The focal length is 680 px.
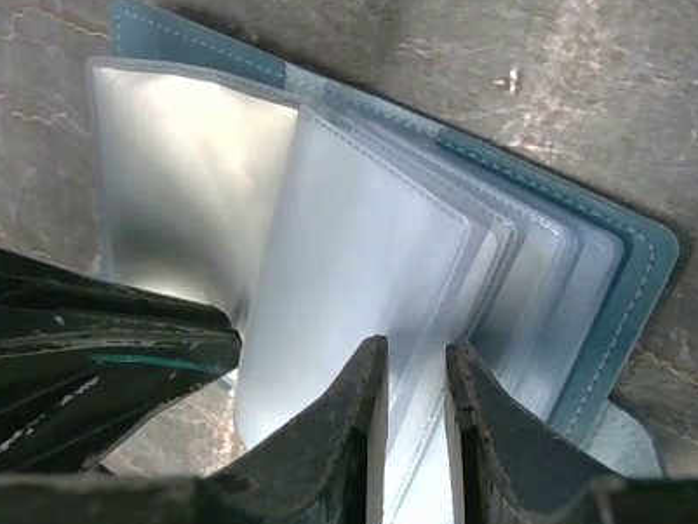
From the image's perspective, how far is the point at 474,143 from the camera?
15.0 centimetres

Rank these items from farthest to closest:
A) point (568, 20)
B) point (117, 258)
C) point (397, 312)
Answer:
1. point (117, 258)
2. point (397, 312)
3. point (568, 20)

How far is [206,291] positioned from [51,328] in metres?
0.05

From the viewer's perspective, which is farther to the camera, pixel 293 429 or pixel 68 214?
pixel 68 214

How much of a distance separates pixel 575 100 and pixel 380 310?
0.06 metres

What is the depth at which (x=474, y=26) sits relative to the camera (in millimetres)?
145

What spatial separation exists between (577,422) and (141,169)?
13.0 cm

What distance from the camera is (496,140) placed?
0.15 meters

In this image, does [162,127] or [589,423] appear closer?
[589,423]

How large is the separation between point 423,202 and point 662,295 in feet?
0.18

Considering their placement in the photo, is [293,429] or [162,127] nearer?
[293,429]

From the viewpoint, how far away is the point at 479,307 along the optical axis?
145 mm

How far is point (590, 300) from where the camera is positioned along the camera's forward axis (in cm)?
13.9

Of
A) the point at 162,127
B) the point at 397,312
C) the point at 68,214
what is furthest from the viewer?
the point at 68,214

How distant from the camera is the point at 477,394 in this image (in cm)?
10.7

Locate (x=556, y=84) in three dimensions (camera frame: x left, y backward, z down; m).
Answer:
(-0.043, -0.138, -0.037)

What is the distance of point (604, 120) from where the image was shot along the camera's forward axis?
13.4 centimetres

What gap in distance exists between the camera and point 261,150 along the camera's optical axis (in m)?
0.18

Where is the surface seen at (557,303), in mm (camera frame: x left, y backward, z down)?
(-45, -142, 9)

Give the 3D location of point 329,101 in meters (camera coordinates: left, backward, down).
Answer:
(0.004, -0.170, -0.039)

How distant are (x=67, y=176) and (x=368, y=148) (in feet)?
0.43

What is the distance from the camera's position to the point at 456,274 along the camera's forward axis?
14.5 cm

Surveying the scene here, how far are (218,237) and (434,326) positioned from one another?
71mm
